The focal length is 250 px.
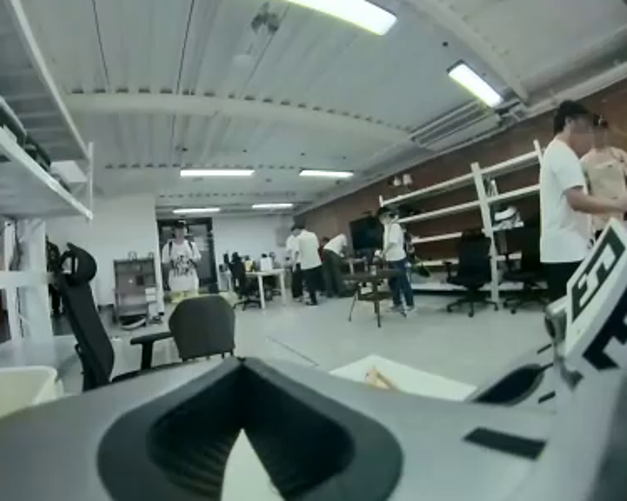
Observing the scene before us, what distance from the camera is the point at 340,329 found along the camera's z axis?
10.567ft

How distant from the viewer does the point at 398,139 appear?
13.354 ft

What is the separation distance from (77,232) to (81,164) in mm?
1429

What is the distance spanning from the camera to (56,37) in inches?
34.12

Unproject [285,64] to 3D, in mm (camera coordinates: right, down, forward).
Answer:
(-190, -1840, 2141)

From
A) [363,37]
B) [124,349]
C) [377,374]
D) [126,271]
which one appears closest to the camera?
[377,374]

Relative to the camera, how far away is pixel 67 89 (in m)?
1.39

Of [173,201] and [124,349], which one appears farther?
[173,201]

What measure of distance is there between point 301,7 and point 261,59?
2.130 ft

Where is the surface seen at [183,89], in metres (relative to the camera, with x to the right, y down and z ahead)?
(-1.266, -1.694, 2.071)

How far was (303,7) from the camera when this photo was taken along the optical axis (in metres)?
1.51

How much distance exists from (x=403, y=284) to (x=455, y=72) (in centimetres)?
267.2

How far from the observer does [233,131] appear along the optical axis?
3131 millimetres

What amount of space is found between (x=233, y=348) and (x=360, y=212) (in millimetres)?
4282

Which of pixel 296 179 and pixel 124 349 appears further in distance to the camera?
pixel 296 179

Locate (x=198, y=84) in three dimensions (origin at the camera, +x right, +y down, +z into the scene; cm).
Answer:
(-109.2, -171.8, 207.5)

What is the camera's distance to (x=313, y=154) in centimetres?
445.4

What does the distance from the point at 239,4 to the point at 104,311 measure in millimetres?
5027

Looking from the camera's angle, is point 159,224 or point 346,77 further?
point 159,224

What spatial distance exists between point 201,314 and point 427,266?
4.50 meters

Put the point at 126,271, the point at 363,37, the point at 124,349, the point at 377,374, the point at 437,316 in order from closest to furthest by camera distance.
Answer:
the point at 377,374 < the point at 363,37 < the point at 124,349 < the point at 437,316 < the point at 126,271

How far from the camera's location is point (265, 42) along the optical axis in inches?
70.22

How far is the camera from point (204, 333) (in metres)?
1.43
